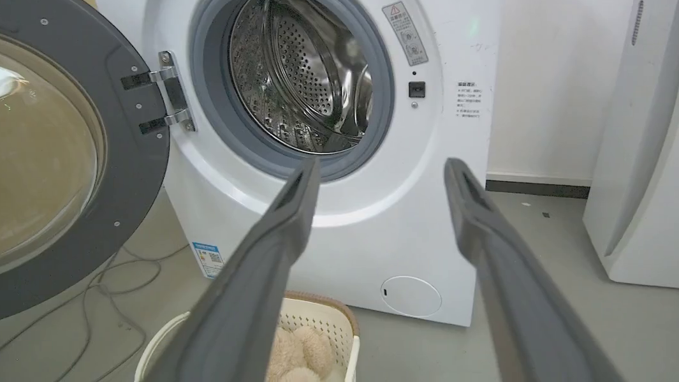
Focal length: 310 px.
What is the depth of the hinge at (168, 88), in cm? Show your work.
Physical size ~ 11.4 cm
Endpoints: (158, 56), (179, 123)
Apparent size = sqrt((179 - 158)**2 + (123 - 56)**2) = 70 px
Distance from the camera = focal length * physical size / apparent size = 310 * 11.4 / 70 = 50.5 cm
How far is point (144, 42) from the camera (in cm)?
48.8
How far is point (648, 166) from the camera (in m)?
0.56
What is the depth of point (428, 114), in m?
0.43
